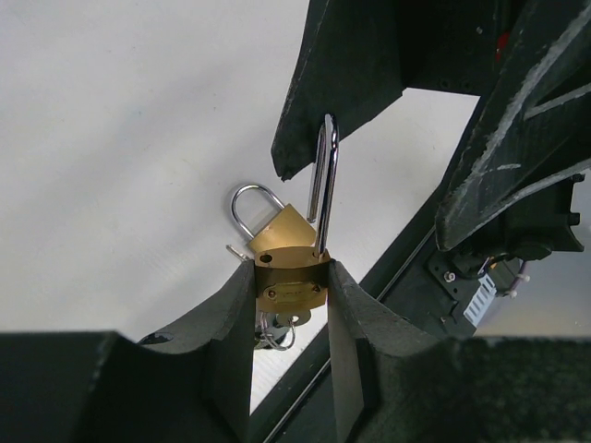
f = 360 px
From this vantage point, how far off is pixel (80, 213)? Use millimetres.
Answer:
Depth: 332 mm.
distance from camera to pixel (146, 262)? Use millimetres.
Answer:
Around 347 mm.
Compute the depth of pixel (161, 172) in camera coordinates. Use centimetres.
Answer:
Somewhere near 36.5 cm.
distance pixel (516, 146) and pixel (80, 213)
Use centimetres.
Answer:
I get 35.3 cm.
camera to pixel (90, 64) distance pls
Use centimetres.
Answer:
35.5 cm or so.
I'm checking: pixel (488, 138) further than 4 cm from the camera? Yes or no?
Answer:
Yes
